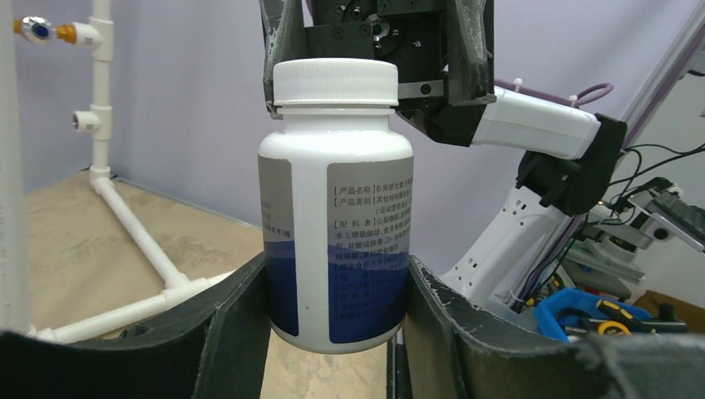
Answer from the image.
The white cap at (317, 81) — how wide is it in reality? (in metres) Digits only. 0.012
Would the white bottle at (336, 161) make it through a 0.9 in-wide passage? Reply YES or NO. NO
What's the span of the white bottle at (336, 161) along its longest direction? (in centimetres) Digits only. 8.5
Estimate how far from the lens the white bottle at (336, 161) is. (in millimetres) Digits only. 96
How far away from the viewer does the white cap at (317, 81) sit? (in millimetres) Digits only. 97
